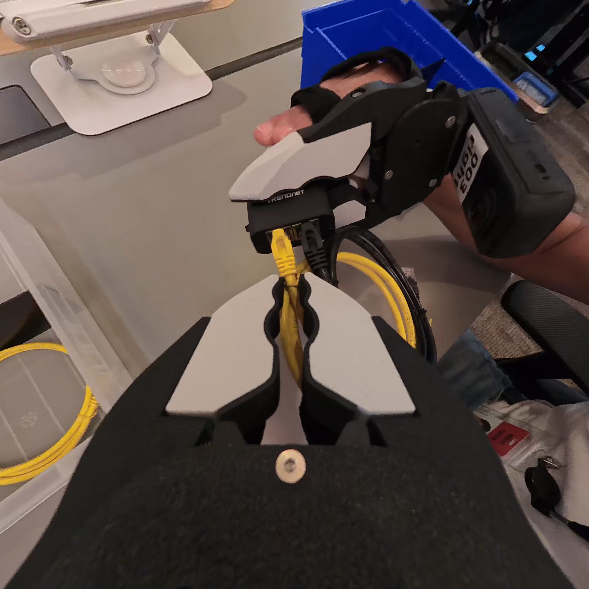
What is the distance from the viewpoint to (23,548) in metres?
0.226

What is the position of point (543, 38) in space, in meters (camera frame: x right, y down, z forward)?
(1.610, -1.652, 1.596)

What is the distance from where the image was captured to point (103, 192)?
0.336 m

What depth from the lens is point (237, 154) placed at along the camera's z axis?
390 millimetres

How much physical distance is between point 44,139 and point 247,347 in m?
0.484

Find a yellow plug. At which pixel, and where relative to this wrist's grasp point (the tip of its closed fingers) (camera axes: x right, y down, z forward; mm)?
(282, 247), offset (-6, -18, 1)

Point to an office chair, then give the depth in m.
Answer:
(548, 331), 0.375 m

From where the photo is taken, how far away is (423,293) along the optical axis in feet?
1.218

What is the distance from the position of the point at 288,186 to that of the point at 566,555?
0.395 meters

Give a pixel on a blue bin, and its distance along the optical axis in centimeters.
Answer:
[376, 38], 45.6 centimeters

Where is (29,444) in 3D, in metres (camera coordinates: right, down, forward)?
(-0.265, 0.150, 0.247)

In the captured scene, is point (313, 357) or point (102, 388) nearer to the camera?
point (313, 357)

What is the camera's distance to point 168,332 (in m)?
0.299

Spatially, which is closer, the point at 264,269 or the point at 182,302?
the point at 182,302

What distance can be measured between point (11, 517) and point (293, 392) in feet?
0.847

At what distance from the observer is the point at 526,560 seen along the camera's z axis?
0.041m

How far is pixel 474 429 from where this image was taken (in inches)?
2.32

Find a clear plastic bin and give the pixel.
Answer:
[57, 318]

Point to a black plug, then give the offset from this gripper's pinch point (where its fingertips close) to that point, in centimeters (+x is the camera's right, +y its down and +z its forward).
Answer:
(310,244), offset (1.1, -2.0, 0.1)

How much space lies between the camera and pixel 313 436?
286 millimetres

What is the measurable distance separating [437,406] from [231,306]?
0.249 feet

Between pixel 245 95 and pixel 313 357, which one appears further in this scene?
pixel 245 95

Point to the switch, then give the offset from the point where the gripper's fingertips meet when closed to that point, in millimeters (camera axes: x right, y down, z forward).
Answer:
(286, 213), offset (-3, -40, 8)
